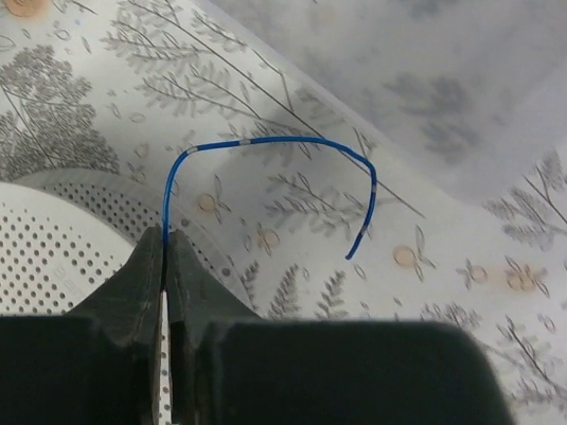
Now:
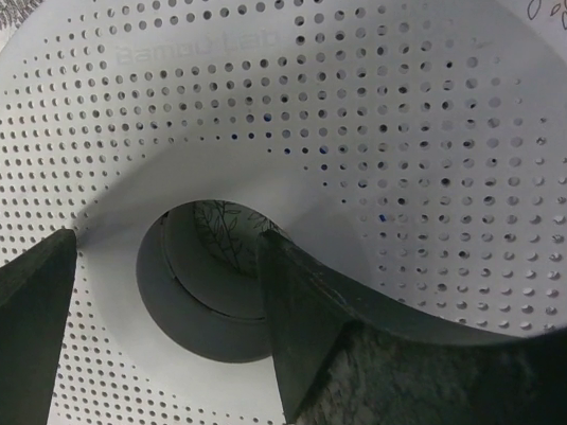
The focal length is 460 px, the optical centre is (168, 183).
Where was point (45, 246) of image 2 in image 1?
on the gripper
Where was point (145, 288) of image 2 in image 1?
out of view
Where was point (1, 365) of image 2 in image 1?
on the gripper
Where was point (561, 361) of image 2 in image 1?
on the gripper
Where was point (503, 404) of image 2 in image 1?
on the gripper
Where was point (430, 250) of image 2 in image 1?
out of view
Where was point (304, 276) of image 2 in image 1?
on the gripper
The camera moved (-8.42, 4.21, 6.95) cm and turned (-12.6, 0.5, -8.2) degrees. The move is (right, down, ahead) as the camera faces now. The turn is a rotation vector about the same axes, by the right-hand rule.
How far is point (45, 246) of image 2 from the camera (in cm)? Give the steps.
Match in image 1: it moves with the camera, so can't triangulate
Estimated depth ≈ 12.4 cm
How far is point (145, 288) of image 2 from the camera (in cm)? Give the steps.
Match in image 1: out of view, so can't triangulate
Estimated depth ≈ 15.3 cm
